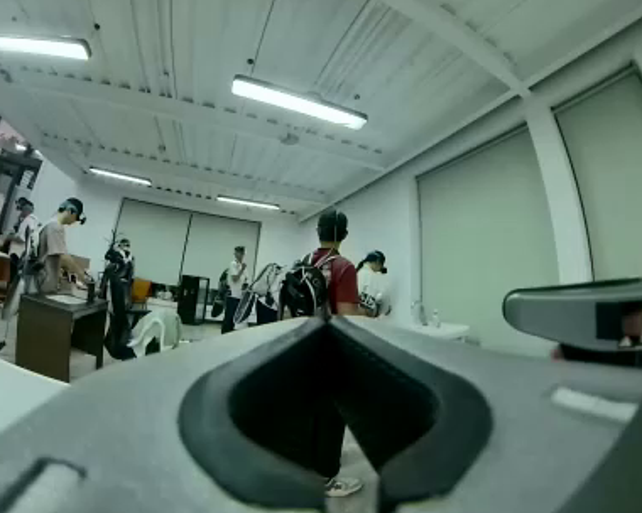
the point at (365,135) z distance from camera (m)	2.75
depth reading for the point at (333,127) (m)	2.61
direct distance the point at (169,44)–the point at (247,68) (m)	0.70
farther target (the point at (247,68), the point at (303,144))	point at (303,144)
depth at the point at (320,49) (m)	1.55
